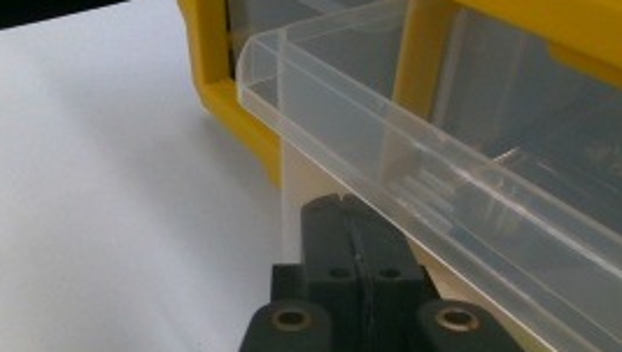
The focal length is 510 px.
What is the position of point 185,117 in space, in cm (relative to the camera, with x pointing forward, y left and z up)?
(27.9, 6.9, 3.2)

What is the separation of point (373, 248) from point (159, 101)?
233 mm

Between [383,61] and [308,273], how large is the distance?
3.26 inches

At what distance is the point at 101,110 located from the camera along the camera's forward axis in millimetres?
283

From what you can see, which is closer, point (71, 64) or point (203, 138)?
point (203, 138)

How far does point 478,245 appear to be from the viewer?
81 mm

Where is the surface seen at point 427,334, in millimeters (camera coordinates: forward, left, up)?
(67, -16, -21)

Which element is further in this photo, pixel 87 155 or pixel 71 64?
pixel 71 64

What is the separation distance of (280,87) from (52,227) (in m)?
0.151

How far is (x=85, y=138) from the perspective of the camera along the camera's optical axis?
26.2 cm

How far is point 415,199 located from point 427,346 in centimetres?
2.9

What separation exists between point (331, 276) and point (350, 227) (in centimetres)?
1.8

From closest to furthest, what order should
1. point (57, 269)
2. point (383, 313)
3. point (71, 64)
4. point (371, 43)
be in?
1. point (383, 313)
2. point (371, 43)
3. point (57, 269)
4. point (71, 64)

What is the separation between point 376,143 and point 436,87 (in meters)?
0.083

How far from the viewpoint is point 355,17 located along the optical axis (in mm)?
125

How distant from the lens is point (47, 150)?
0.828 feet

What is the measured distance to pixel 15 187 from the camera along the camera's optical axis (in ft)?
0.753

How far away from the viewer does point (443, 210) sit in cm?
8.5

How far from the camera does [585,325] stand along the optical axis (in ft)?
0.235

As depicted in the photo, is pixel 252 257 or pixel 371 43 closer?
pixel 371 43

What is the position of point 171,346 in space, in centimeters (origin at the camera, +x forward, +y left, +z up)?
(16.9, 4.8, -5.8)

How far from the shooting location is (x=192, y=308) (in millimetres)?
181

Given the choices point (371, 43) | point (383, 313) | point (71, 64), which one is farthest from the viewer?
point (71, 64)
